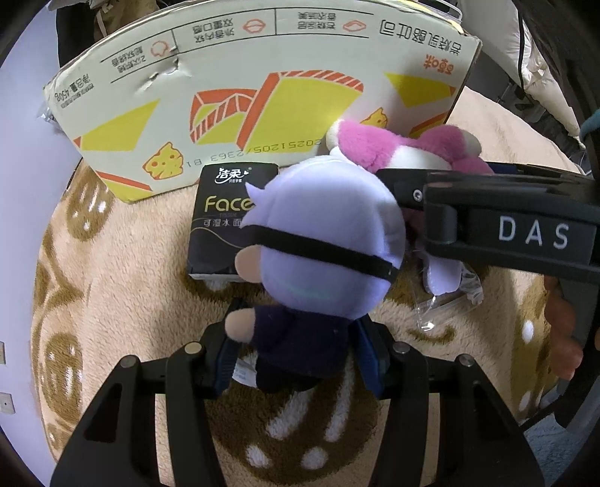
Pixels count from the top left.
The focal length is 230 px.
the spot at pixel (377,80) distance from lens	4 in.
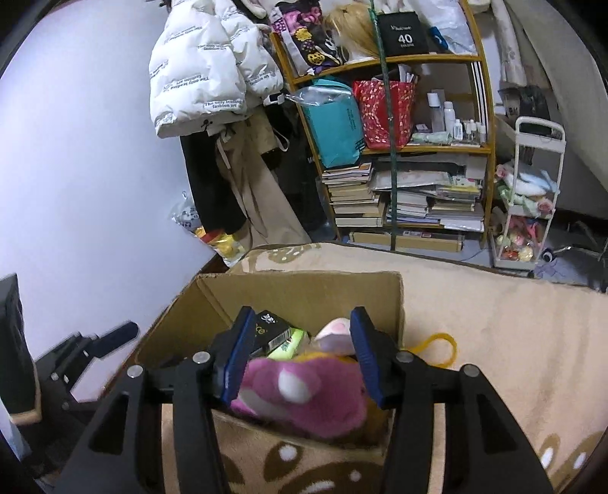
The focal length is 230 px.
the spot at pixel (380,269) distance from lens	14 in.
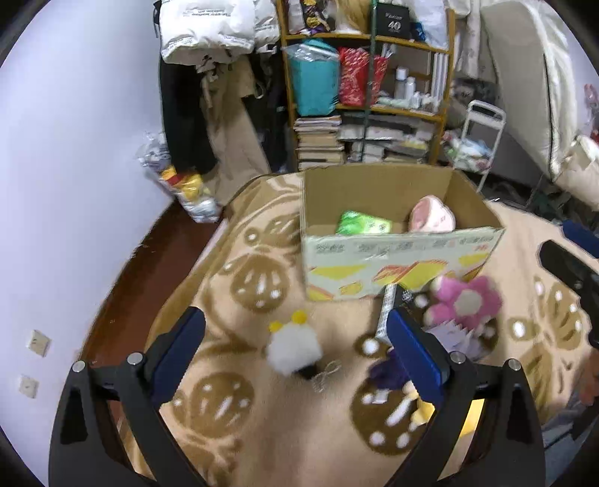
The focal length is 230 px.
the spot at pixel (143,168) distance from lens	32 in.
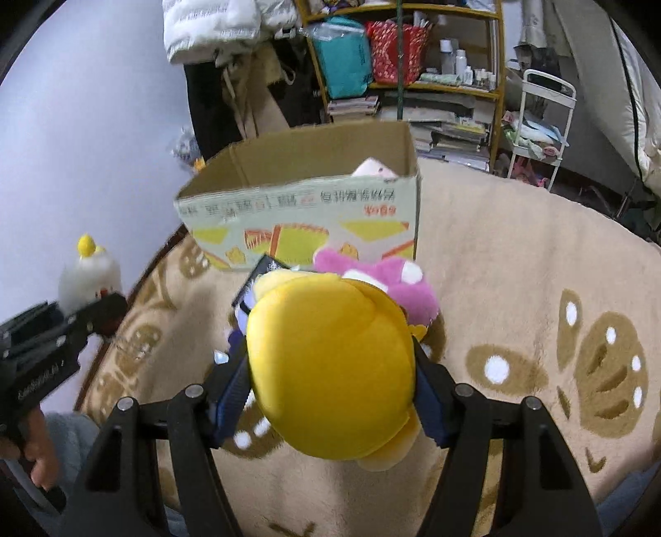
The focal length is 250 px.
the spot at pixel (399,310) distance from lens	4 in.
